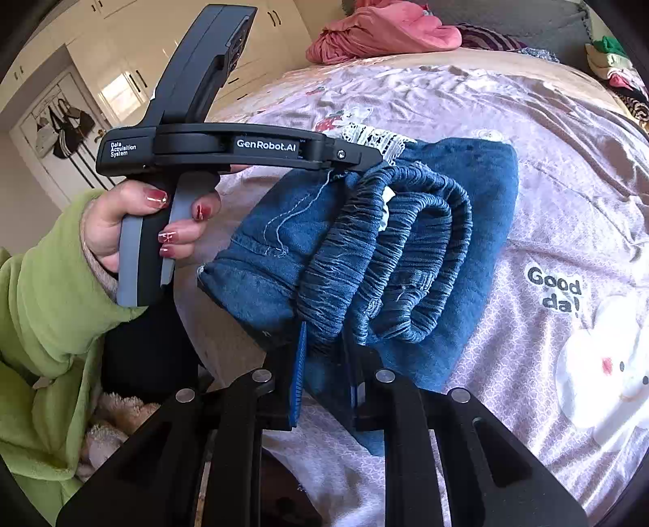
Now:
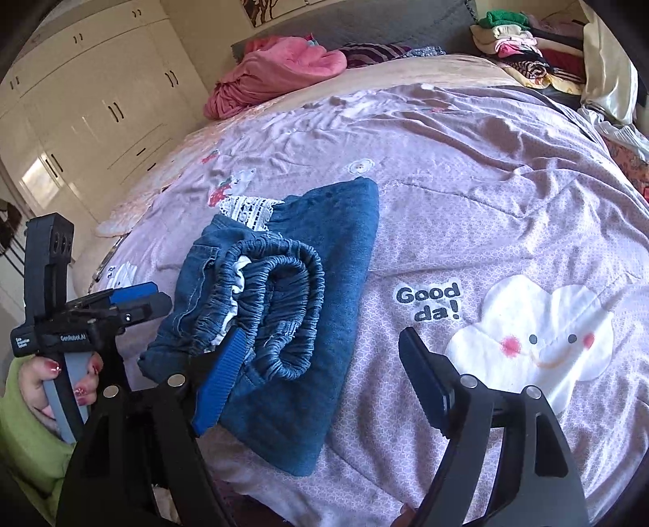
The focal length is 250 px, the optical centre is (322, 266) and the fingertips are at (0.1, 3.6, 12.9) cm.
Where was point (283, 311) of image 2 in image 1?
[414, 256]
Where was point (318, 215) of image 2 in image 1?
[457, 164]
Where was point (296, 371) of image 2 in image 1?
[421, 333]
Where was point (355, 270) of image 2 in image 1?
[499, 230]
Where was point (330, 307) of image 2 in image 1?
[468, 263]
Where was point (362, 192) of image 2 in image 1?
[506, 156]
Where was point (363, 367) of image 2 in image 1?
[482, 341]
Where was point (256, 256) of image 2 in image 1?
[399, 189]
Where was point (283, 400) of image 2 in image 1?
[390, 359]
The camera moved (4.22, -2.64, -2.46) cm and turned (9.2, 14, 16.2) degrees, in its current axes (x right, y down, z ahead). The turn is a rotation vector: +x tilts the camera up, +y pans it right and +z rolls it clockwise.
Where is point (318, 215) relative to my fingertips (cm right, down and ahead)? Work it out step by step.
In image 1: (457, 164)
Lens distortion: too large to triangulate
Depth ≈ 21.2 cm
Right of the camera = (x - centre x) × depth / focal length = (318 - 322) × 21.2 / 250 = -0.3 cm
Down from the camera = (y - centre y) × depth / focal length = (215 - 266) × 21.2 / 250 = -4.3 cm
From the fingertips = (right, down, depth) - fingertips = (-0.3, -4.3, 21.2) - (0.1, 3.6, 12.9) = (-0.4, -7.9, 8.3) cm
Would closing now pinch that exact spot? no
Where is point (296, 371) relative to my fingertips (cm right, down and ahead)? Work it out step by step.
In image 1: (421, 333)
Lens distortion: too large to triangulate
Depth ≈ 13.3 cm
Right of the camera ≈ -1.5 cm
Down from the camera ≈ 6.0 cm
From the fingertips = (right, down, depth) - fingertips = (-1.5, 6.0, 13.3) - (0.1, 3.6, 12.9) = (-1.6, 2.4, 0.4) cm
Would closing now pinch that exact spot? no
